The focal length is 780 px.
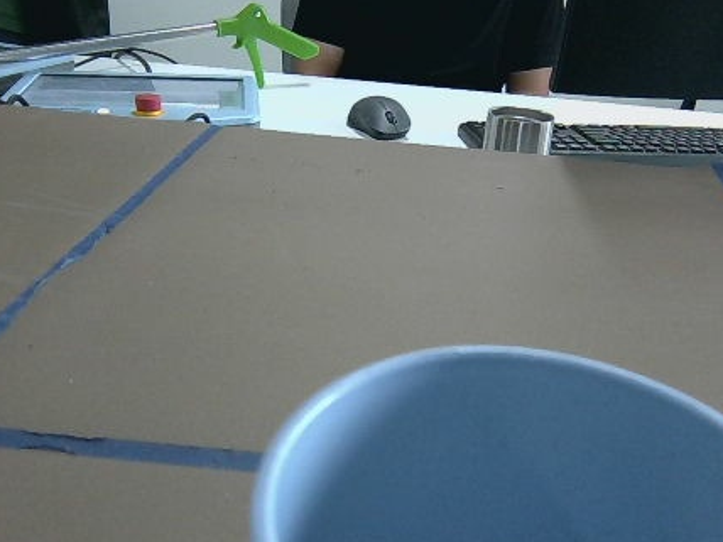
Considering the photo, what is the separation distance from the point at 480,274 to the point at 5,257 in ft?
0.793

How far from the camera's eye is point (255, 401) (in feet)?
0.988

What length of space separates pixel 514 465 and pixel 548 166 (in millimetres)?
487

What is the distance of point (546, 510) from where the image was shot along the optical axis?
139 millimetres

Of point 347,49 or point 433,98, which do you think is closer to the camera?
point 433,98

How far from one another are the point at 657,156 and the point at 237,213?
64.4 cm

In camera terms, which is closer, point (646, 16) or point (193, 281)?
point (193, 281)

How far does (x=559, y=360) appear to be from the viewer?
131 millimetres

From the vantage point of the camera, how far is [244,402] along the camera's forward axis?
300 millimetres

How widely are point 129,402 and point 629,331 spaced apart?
226mm

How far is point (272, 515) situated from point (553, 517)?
0.201 feet

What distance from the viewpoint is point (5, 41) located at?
62.31 inches

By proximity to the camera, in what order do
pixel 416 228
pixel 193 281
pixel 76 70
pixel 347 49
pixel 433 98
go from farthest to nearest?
pixel 347 49 → pixel 433 98 → pixel 76 70 → pixel 416 228 → pixel 193 281

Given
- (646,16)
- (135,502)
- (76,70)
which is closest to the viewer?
(135,502)

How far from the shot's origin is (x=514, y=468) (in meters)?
0.137

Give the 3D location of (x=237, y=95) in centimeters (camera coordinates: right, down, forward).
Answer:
(-16.1, -22.9, 103.8)

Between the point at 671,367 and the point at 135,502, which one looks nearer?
the point at 135,502

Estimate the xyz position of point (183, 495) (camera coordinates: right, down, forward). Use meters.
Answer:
(-0.057, 0.072, 0.252)

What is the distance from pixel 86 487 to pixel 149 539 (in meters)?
0.033

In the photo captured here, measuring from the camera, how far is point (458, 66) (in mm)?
1441

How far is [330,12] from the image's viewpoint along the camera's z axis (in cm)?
144.9

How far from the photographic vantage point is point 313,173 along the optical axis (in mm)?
552

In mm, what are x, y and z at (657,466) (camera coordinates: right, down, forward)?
(49, 32, 126)
